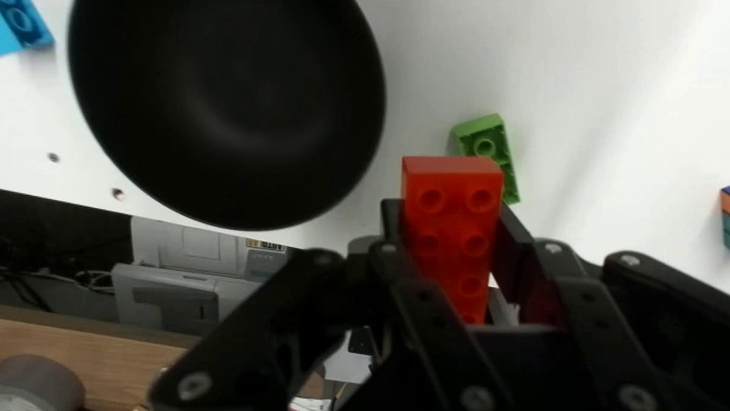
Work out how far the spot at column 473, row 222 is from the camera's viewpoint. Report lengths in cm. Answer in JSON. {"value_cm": 15.0}
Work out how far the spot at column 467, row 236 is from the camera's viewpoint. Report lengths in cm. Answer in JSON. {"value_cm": 15.1}
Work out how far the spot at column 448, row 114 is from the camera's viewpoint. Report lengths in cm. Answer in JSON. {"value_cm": 32.5}
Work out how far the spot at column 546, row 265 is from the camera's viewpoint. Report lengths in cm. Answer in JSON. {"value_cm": 12.0}
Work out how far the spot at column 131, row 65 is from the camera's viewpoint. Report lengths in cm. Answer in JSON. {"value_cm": 27.0}
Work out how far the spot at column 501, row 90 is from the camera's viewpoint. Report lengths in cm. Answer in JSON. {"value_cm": 31.6}
